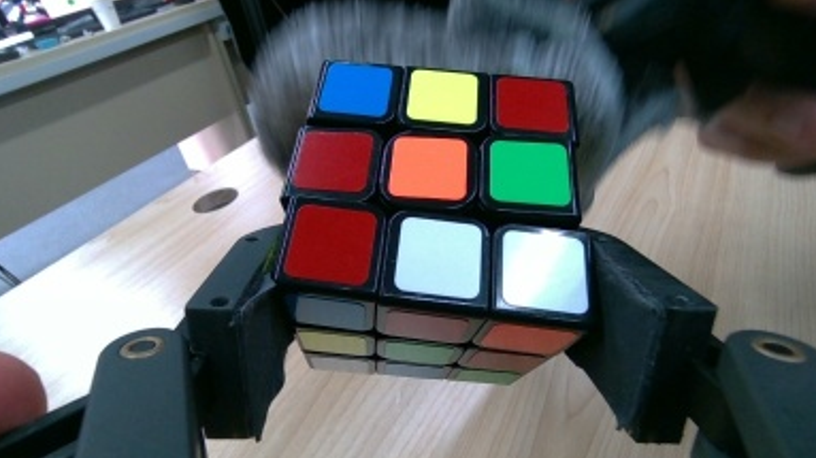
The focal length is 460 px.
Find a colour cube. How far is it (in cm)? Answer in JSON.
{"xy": [431, 273], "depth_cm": 8.2}
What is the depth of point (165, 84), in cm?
161.7
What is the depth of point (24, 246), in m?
1.662
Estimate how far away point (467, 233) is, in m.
0.085
